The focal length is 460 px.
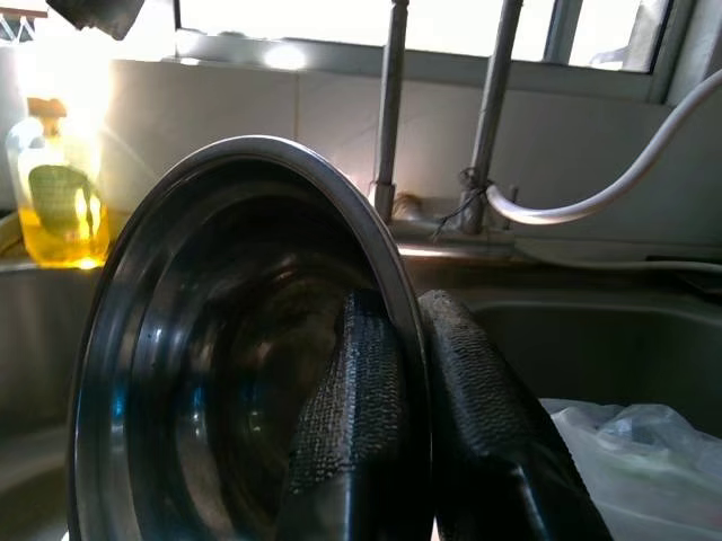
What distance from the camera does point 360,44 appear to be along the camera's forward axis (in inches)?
19.77

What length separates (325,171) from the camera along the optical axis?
0.10 meters

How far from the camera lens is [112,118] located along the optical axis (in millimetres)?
455

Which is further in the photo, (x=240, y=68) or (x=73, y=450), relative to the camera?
(x=240, y=68)

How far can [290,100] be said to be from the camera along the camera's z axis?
1.516 ft

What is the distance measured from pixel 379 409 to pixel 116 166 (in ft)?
1.63

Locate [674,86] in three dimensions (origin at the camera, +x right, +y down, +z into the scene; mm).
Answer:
(362, -207, 534)

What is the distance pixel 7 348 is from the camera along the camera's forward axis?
418mm

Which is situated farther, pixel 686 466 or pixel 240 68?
pixel 240 68

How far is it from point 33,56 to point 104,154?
102 millimetres

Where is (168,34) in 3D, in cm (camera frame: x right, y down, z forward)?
(-20.6, -24.3, 48.3)

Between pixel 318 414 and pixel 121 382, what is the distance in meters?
0.14

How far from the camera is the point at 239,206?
0.15 metres

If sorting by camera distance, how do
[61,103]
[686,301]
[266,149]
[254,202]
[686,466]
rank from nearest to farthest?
1. [266,149]
2. [254,202]
3. [686,466]
4. [61,103]
5. [686,301]

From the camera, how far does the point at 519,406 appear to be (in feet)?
0.20

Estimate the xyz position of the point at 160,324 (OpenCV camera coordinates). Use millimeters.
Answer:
(-76, 23, 171)

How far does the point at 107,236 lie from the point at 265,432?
38.9cm

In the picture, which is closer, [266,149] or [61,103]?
[266,149]

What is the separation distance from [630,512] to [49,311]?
47.9 cm

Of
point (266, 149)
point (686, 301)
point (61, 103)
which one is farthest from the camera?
point (686, 301)

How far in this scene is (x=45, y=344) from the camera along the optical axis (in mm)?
435

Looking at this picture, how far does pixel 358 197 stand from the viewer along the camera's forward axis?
0.303 feet

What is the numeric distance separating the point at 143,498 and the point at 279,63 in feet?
1.48
